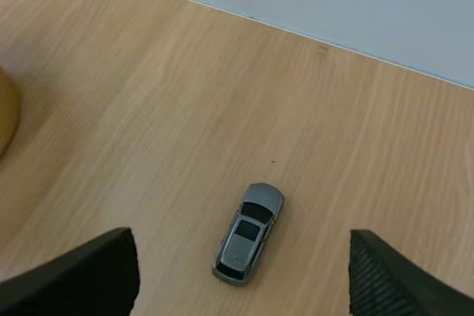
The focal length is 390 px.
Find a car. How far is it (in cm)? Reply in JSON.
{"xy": [242, 244], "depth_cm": 23.5}
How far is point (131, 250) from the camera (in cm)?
11.0
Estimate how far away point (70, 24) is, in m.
0.343
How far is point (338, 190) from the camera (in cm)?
27.3
